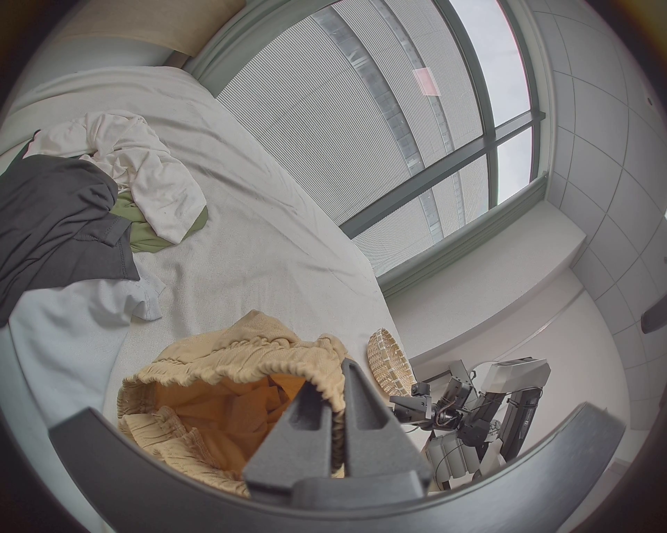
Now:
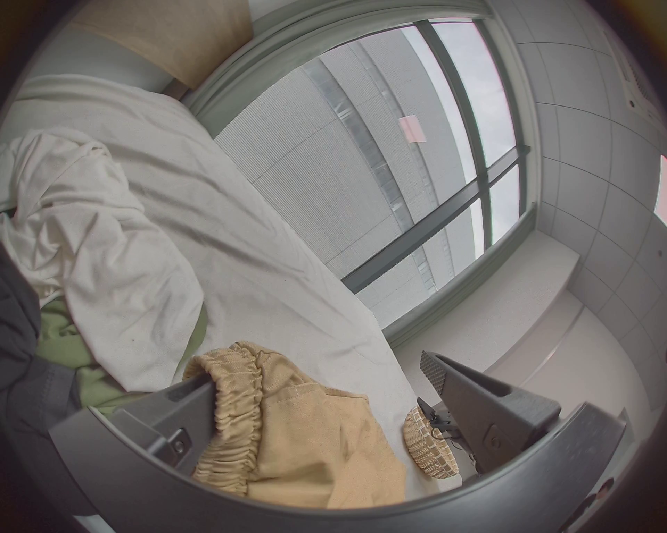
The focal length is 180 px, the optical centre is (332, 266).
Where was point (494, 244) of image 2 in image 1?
[499, 204]
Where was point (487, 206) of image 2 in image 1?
[493, 165]
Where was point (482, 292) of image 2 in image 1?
[481, 252]
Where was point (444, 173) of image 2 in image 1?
[447, 126]
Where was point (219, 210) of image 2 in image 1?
[220, 155]
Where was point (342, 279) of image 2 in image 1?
[340, 224]
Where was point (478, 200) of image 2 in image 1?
[484, 157]
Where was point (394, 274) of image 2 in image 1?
[390, 222]
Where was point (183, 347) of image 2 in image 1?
[191, 223]
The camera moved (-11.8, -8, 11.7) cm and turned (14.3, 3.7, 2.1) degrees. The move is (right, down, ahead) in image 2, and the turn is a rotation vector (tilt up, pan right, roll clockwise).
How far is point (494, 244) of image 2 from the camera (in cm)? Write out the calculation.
In image 1: (499, 204)
Lens distortion: too large to triangulate
Estimated depth ≈ 158.3 cm
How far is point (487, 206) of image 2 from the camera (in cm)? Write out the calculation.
In image 1: (493, 165)
Lens distortion: too large to triangulate
Estimated depth ≈ 136.2 cm
